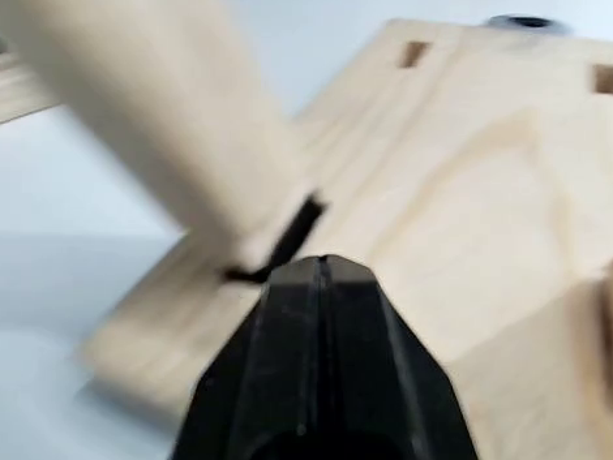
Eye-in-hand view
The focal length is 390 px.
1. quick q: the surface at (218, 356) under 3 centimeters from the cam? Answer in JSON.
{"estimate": false}
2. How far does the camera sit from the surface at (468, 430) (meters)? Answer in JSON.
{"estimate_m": 0.057}
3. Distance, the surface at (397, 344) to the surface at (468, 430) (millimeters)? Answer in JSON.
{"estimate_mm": 16}
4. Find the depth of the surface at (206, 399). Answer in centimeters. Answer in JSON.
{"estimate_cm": 5.9}
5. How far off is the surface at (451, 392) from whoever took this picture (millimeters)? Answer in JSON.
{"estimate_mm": 60}
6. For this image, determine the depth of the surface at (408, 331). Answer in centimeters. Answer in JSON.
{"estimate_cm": 6.8}
